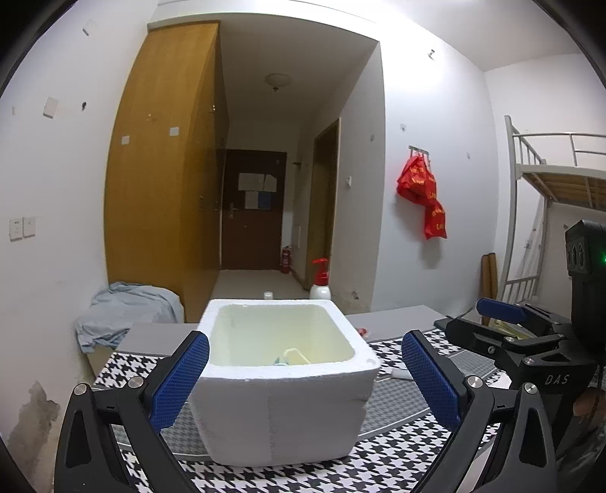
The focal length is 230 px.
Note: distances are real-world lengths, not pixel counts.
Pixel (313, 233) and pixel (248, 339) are 2.69 meters apart.
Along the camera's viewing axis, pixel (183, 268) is 1.37 meters out.
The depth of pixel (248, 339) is 0.32 meters.
